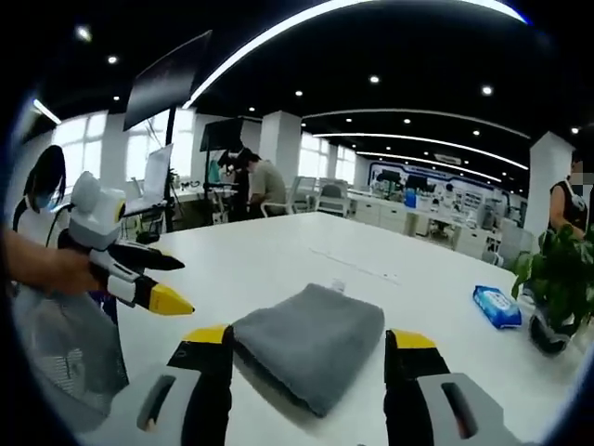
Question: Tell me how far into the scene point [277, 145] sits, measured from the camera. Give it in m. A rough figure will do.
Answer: 3.8

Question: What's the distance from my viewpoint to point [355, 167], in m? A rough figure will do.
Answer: 5.8

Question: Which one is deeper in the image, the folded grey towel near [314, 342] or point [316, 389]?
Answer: folded grey towel near [314, 342]

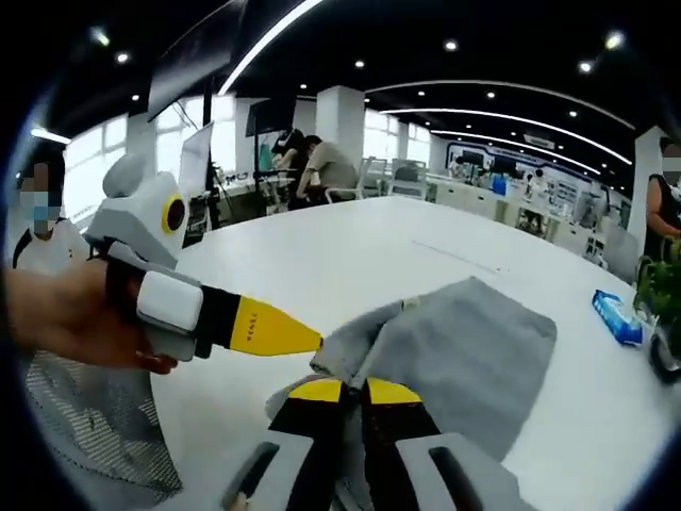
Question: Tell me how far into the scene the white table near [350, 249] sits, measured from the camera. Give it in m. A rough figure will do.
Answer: 0.5

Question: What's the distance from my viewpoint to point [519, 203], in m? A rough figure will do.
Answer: 2.1

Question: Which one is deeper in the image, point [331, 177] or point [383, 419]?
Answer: point [331, 177]

